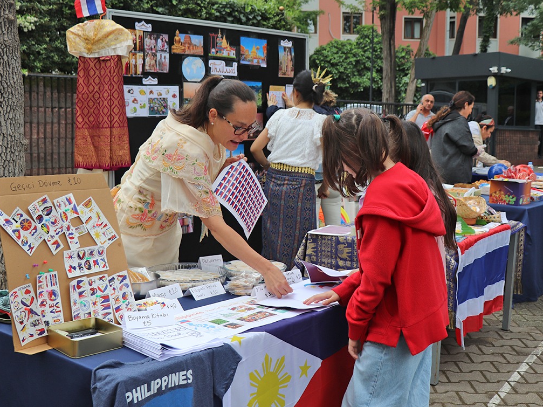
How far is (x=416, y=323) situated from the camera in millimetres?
1765

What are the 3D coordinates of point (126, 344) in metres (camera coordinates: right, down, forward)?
(-0.41, 0.40, 1.60)

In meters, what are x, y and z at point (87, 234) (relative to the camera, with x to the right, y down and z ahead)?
(-0.56, 0.09, 1.74)

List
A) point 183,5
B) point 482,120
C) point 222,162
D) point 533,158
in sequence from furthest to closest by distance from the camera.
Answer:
point 533,158
point 482,120
point 183,5
point 222,162

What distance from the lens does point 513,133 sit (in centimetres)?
1576

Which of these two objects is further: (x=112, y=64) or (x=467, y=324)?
(x=112, y=64)

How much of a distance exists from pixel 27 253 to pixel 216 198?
0.82 metres

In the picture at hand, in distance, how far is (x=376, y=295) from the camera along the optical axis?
5.72 ft

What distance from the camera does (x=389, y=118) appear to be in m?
2.02

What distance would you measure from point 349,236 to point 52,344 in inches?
70.1

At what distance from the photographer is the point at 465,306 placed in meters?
3.38

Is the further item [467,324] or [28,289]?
[467,324]

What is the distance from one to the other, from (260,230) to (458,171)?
2.04 m

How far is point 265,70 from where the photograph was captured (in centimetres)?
555

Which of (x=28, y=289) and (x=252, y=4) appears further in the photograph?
(x=252, y=4)

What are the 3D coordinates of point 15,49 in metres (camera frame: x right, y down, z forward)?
(-1.64, -0.99, 3.65)

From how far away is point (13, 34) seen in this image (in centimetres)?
362

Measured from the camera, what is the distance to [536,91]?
16905 mm

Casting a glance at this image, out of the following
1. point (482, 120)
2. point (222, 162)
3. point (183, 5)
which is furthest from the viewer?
point (482, 120)

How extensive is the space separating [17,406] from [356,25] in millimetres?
30677

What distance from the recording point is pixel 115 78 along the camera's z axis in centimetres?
430

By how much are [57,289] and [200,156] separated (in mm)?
758

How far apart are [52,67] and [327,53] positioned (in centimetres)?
2045
